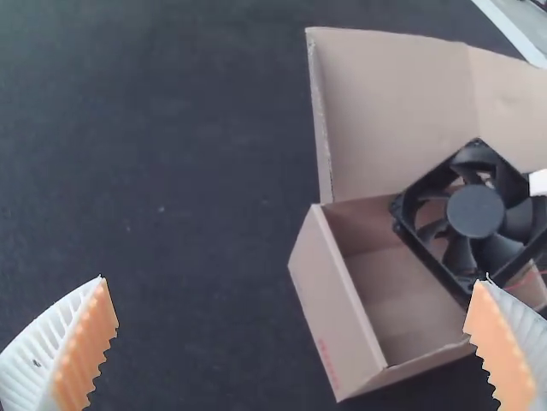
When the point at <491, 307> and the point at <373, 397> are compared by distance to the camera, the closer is the point at <491, 307>.
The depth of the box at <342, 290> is thirty centimetres.
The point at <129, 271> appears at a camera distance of thirty-six centimetres.
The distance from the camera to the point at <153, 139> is forty-five centimetres.
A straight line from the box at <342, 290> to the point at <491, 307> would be nineteen centimetres long.
